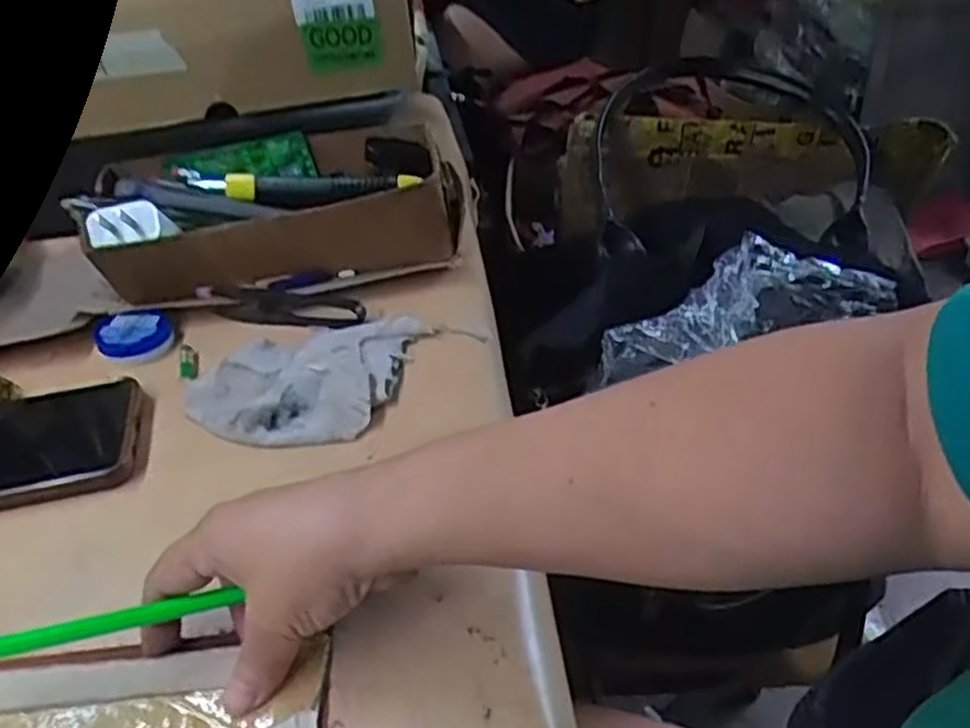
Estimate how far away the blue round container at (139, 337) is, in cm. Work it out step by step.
Endpoints: (93, 340), (176, 332)
True size ~ 5.0 cm
Size in the image = sqrt((176 - 93)**2 + (340 - 332)**2) = 83 px
Focal length ~ 810 px
Depth = focal length * true size / size in the image = 810 * 5.0 / 83 = 48.8 cm
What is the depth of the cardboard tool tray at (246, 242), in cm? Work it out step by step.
Endpoints: (114, 292), (464, 163)
True size ~ 24.7 cm
Size in the image = sqrt((464 - 114)**2 + (292 - 163)**2) = 373 px
Depth = focal length * true size / size in the image = 810 * 24.7 / 373 = 53.6 cm
